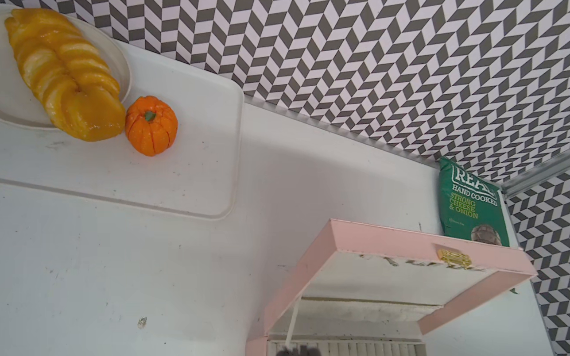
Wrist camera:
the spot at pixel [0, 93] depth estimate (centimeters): 39.6
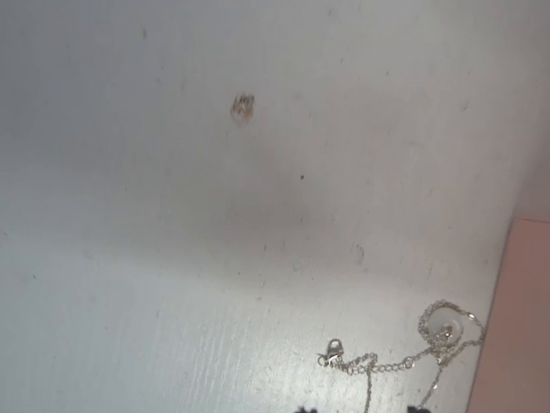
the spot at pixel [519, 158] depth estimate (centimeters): 14.6
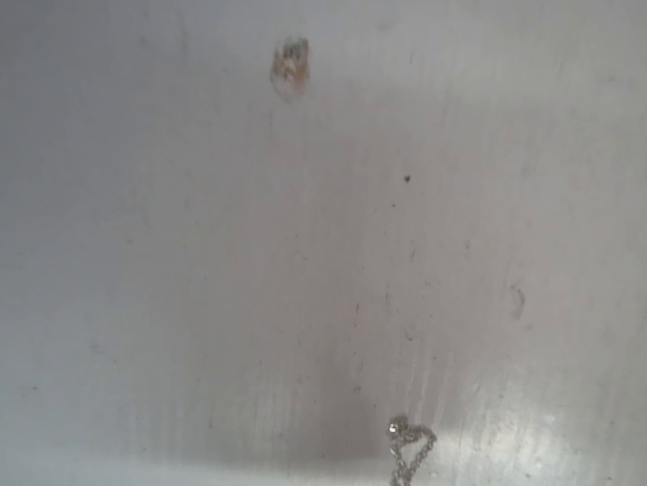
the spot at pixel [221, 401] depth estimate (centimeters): 10.5
